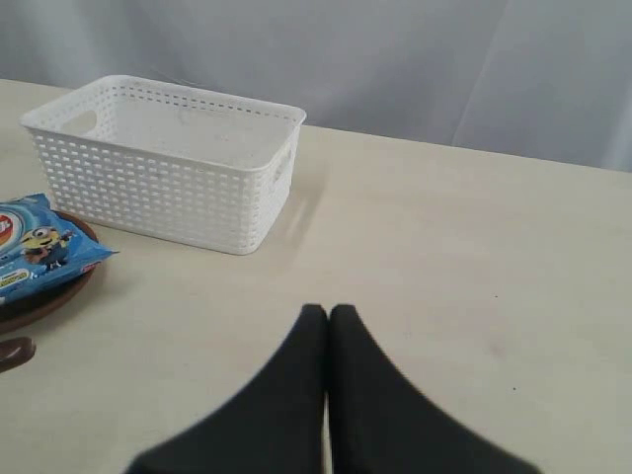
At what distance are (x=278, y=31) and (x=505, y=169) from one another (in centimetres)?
51.2

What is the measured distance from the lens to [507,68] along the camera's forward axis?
0.86 metres

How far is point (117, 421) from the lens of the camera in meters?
0.29

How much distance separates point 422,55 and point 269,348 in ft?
2.31

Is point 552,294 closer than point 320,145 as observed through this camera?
Yes

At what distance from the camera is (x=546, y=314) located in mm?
405

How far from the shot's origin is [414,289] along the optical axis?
414 mm

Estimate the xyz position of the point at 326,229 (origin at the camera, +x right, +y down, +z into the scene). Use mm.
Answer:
(11, 12, 477)

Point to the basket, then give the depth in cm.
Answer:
[163, 163], 38.7 cm

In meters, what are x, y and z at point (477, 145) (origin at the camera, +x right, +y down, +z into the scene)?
(0.316, -0.140, 0.951)

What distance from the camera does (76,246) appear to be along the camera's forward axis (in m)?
0.35

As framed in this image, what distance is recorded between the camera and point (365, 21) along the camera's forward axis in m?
0.88

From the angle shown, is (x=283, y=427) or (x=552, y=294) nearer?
(x=283, y=427)

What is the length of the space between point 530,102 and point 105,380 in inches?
33.00

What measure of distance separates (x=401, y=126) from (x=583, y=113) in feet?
1.05

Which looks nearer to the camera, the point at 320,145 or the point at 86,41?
the point at 320,145

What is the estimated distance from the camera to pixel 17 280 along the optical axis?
322mm

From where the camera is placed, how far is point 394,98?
0.94m
